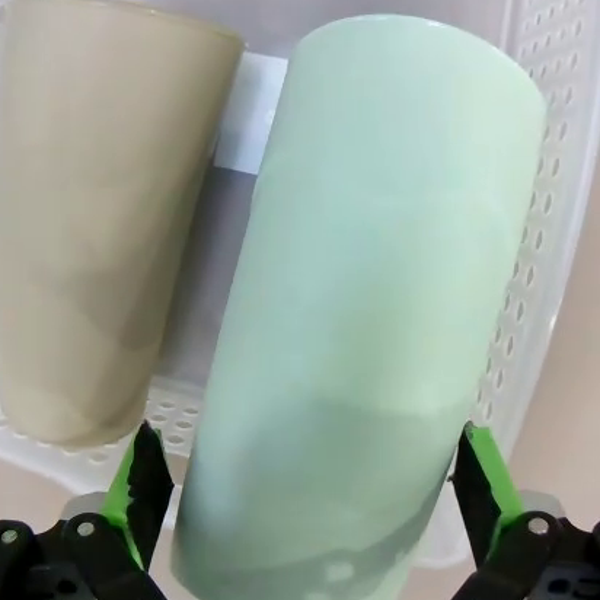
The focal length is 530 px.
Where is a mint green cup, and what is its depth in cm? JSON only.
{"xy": [395, 187], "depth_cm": 11.0}
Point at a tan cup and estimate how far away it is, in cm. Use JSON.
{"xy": [114, 89], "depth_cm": 13.3}
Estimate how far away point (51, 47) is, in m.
0.125
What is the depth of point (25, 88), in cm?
13.1
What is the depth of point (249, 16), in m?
0.221
